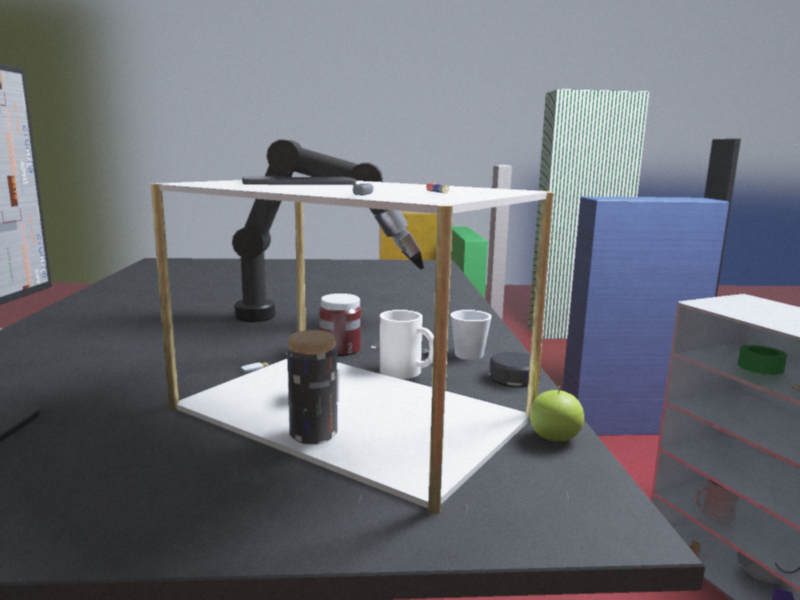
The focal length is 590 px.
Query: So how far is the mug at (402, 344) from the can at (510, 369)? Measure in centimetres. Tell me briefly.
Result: ~18.0 centimeters
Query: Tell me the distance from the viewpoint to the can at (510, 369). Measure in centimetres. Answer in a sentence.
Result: Its depth is about 96.3 centimeters.
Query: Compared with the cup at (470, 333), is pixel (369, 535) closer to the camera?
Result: Yes
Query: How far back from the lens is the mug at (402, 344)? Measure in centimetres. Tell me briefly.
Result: Roughly 98.4 centimeters from the viewpoint.
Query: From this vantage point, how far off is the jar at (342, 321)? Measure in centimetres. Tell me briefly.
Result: 107.9 centimeters, roughly.
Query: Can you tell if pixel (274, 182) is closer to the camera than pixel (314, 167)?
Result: Yes
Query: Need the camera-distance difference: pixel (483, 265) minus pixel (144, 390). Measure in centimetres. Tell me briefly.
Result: 236.7 centimeters more distance.
